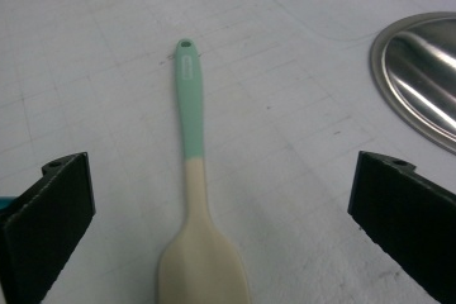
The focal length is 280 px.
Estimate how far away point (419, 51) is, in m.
0.191
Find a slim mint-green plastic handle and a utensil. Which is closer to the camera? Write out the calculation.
Slim mint-green plastic handle: at (186, 57), depth ~ 19.9 cm
Utensil: at (202, 275), depth ~ 12.9 cm
Depths: 12.9 < 19.9
Answer: utensil
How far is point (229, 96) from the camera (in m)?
0.187
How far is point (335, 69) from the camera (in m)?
0.196
